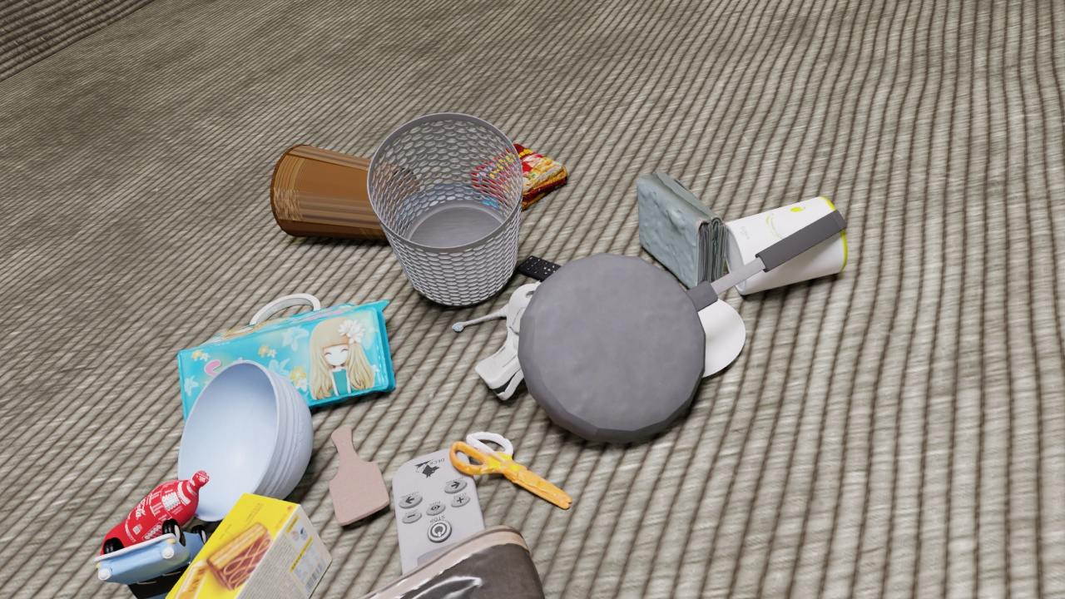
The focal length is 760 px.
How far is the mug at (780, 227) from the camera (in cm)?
80.7
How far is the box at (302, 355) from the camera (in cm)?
85.1
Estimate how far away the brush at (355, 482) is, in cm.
73.8
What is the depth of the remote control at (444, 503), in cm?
66.6
